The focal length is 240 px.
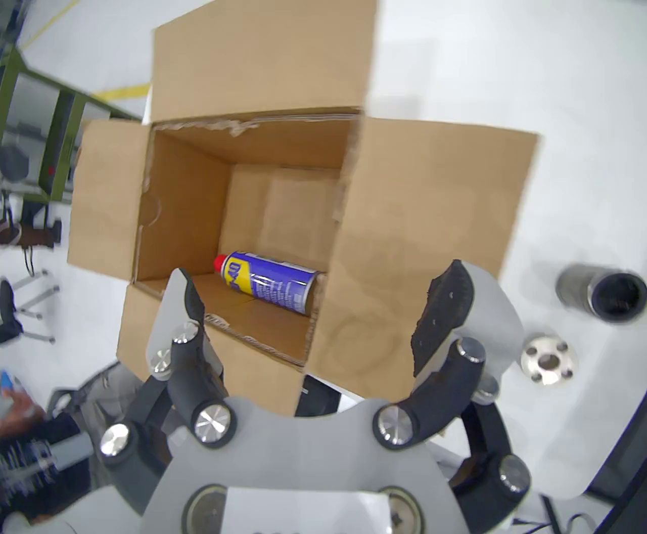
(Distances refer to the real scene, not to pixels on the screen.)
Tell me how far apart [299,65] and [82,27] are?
4339mm

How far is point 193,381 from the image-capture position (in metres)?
0.067

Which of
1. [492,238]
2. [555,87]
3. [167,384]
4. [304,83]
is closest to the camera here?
[167,384]

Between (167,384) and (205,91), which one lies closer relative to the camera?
(167,384)

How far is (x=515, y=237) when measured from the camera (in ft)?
0.898

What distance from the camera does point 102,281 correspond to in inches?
69.08

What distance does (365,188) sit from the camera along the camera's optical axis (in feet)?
0.630

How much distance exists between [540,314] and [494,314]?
0.932ft

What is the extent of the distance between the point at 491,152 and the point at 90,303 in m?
2.576

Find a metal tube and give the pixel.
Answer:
(601, 293)

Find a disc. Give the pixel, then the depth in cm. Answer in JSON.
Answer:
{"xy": [548, 361], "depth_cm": 25.9}

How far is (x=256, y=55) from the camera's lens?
22.5 centimetres

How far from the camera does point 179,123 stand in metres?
0.299

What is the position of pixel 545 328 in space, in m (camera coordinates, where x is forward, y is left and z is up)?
(0.262, -0.266, -0.083)

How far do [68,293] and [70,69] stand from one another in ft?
8.589

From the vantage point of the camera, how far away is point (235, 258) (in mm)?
380

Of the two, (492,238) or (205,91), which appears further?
(205,91)

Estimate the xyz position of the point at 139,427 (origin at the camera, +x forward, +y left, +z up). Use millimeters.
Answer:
(64, 50, -48)

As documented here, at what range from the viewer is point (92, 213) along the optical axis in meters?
0.343
